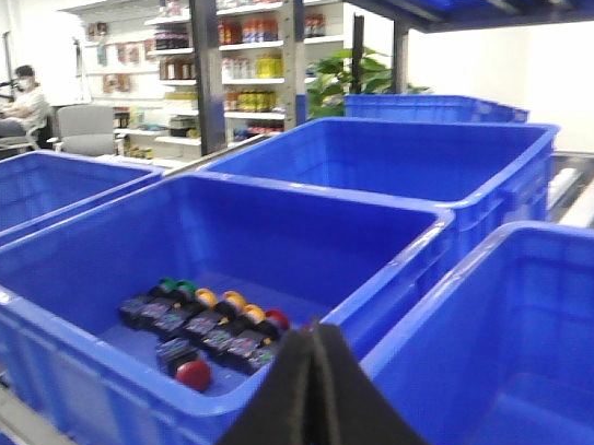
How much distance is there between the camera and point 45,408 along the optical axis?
1.799ft

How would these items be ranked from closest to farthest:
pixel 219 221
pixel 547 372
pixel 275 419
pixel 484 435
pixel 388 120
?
pixel 275 419 < pixel 484 435 < pixel 547 372 < pixel 219 221 < pixel 388 120

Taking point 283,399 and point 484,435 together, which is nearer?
point 283,399

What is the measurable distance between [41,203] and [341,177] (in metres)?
0.598

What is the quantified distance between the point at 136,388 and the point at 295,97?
1.430 m

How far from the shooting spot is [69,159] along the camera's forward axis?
984 mm

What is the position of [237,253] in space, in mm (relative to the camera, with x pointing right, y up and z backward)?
(-84, -44, -768)

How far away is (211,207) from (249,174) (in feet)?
0.414

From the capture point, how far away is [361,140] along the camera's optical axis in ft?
3.140

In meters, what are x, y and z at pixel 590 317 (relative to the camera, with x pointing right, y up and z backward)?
(0.257, -0.083, -0.475)

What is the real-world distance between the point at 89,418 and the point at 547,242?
42.7 cm

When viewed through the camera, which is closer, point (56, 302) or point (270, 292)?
point (56, 302)

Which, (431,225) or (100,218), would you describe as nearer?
(431,225)

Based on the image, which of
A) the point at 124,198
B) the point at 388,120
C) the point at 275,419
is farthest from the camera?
the point at 388,120

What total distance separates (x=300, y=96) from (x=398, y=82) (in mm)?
658

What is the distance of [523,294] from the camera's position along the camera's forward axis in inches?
19.89

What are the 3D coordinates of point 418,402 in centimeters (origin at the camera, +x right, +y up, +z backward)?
(8.5, -12.7, -37.9)

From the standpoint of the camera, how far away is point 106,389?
0.411 meters

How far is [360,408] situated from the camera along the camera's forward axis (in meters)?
0.081

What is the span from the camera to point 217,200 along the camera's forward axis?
753 mm

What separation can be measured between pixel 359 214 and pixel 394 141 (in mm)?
355

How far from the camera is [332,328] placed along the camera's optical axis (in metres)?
0.112

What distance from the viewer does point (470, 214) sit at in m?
0.559
